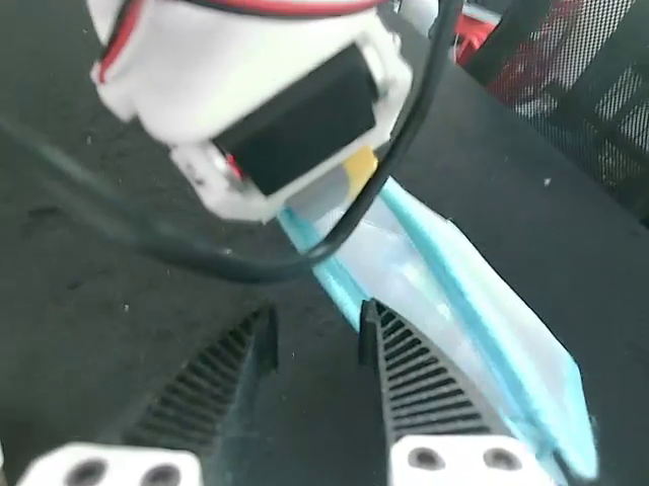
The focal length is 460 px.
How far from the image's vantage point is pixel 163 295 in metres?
0.26

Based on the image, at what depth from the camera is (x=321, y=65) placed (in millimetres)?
97

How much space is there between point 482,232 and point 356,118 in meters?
0.27

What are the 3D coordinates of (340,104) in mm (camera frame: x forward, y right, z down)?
(103, 5, -30)

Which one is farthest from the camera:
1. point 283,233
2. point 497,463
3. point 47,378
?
point 283,233

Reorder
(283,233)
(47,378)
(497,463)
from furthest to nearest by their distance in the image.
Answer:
(283,233) > (47,378) > (497,463)

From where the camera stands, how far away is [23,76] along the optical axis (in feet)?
1.05

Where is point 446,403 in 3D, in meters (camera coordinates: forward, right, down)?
(0.090, 0.025, 0.032)

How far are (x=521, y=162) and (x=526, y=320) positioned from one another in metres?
0.17

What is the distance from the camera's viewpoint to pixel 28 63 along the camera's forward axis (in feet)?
1.08

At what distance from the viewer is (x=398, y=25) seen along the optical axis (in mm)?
506

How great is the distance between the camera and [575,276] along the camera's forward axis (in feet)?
1.13

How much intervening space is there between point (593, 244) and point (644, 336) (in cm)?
7.9

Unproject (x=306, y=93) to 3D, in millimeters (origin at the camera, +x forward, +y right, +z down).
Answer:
(98, -3, -31)

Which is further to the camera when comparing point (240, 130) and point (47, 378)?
point (47, 378)

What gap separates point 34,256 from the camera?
0.820 feet

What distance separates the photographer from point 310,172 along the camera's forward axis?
0.12m

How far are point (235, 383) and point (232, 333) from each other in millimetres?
18

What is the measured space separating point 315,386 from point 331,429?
23mm

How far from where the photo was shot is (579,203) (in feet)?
1.30

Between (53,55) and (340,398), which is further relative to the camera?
(53,55)

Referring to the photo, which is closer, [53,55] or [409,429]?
[409,429]

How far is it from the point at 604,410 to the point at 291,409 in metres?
0.20
